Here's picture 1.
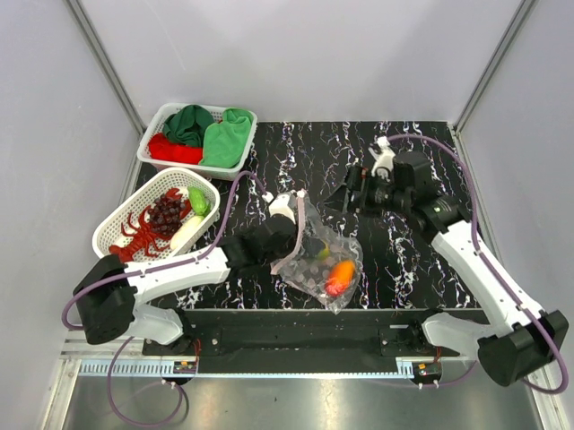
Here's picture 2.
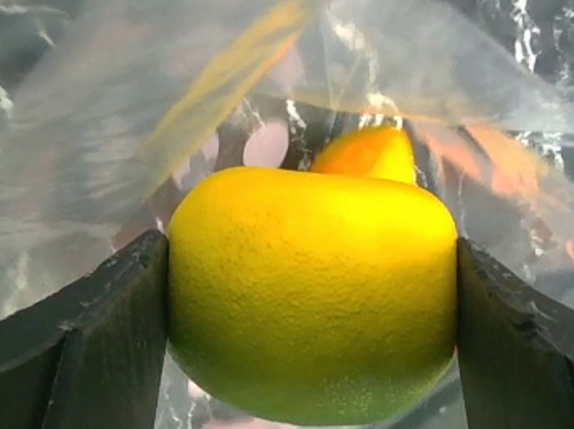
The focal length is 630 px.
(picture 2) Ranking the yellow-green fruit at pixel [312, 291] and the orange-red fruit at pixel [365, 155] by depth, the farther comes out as the orange-red fruit.
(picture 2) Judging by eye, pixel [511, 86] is 0.37m from the camera.
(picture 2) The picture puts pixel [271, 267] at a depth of 0.12m.
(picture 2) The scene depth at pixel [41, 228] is 0.24m.
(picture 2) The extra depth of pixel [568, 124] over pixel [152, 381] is 0.28m.
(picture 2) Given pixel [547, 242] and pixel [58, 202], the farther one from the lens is pixel [547, 242].
